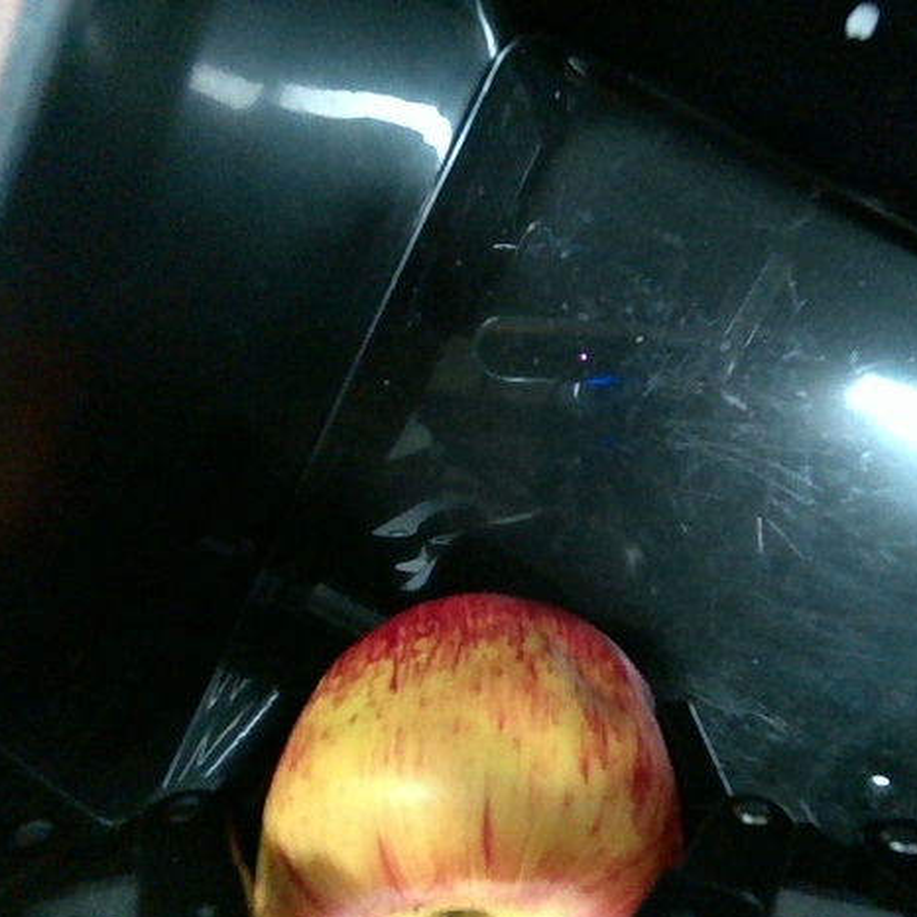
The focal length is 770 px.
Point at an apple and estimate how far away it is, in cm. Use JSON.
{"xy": [473, 792], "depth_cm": 10.5}
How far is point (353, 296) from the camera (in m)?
0.153
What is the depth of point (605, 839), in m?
0.108
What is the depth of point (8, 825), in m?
0.129
